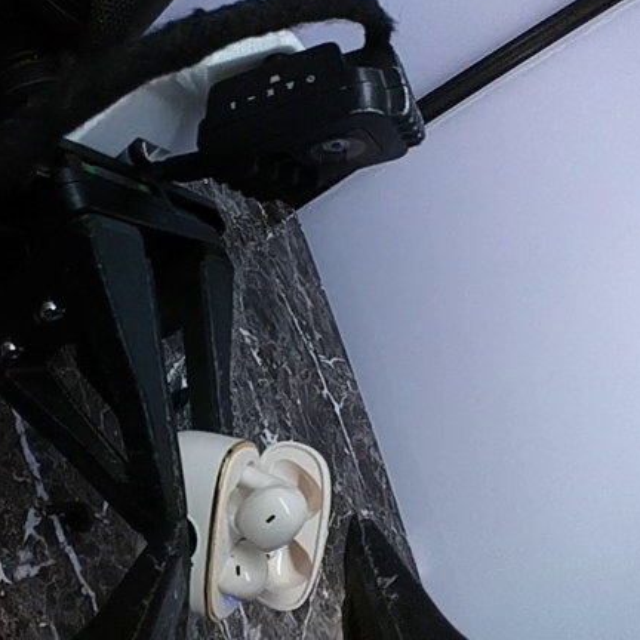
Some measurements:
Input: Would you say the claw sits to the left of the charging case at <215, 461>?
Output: no
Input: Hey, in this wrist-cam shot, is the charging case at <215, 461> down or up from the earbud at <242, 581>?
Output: up
